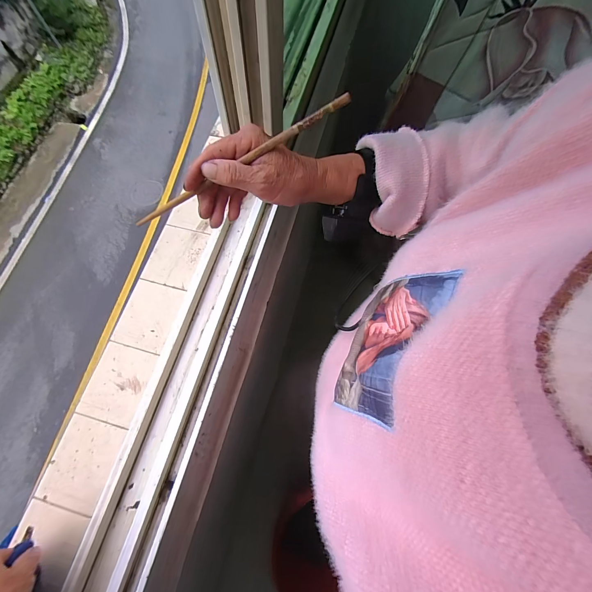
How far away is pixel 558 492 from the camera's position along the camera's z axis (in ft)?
0.319

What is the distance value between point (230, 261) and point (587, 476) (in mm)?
410

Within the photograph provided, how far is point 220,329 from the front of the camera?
40.7cm

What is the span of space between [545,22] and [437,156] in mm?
507

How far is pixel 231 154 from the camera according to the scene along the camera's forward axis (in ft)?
0.878

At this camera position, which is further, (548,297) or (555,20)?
(555,20)

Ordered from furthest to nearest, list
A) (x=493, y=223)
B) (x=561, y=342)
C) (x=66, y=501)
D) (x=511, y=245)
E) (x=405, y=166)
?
(x=66, y=501) → (x=405, y=166) → (x=493, y=223) → (x=511, y=245) → (x=561, y=342)

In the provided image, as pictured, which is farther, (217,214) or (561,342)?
(217,214)

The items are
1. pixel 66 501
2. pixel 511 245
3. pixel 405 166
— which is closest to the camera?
pixel 511 245

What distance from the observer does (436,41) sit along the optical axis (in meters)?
0.609

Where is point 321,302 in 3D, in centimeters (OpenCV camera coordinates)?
(11.5, 2.9, 134.3)

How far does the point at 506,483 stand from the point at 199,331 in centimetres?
36.6

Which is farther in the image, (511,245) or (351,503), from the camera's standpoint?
(351,503)

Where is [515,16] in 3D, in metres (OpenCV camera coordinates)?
(0.399, -0.507, 0.535)

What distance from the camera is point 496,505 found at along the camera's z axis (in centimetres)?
10.4

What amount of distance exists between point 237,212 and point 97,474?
368 mm

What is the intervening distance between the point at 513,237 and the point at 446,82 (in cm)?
68.9

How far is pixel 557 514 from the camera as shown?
3.69 inches

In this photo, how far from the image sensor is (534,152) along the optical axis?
186 millimetres

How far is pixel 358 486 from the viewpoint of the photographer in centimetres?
20.1

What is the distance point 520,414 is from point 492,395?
0.035ft

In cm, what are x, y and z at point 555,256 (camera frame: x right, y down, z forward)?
(10.6, -1.6, 12.0)

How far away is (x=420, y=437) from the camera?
135mm
